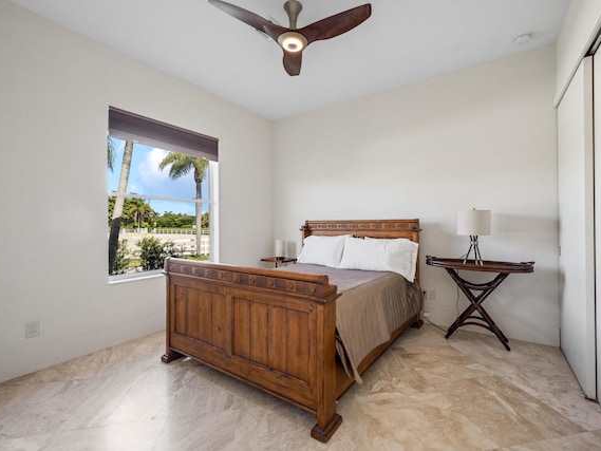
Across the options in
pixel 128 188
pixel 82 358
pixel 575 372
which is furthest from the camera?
pixel 128 188

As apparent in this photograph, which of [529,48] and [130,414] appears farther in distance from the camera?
[529,48]

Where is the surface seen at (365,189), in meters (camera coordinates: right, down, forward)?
(0.87, -0.47, 3.68)

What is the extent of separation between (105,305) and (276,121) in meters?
3.42

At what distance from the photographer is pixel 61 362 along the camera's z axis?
2.42m

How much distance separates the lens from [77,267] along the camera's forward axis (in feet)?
8.31

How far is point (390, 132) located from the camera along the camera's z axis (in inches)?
137

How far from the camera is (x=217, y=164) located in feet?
12.4

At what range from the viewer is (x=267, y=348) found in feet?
5.80

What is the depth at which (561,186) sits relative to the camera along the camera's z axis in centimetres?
244

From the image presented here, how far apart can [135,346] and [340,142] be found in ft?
11.0

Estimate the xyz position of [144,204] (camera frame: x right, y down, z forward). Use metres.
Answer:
(-1.72, -0.23, 3.13)

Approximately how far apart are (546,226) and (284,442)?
9.52 ft

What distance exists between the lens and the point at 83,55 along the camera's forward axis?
2.56m

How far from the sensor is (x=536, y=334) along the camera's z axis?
265 cm

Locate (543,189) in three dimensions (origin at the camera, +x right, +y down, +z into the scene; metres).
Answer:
(2.32, -0.34, 2.62)

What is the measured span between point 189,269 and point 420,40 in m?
2.87

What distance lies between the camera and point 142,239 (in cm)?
317

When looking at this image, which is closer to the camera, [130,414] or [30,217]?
[130,414]

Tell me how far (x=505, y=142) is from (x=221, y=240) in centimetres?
346

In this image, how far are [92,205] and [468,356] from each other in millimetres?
3622

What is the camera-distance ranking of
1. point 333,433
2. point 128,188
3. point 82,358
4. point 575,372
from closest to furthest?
1. point 333,433
2. point 575,372
3. point 82,358
4. point 128,188

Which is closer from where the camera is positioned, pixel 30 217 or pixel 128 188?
pixel 30 217
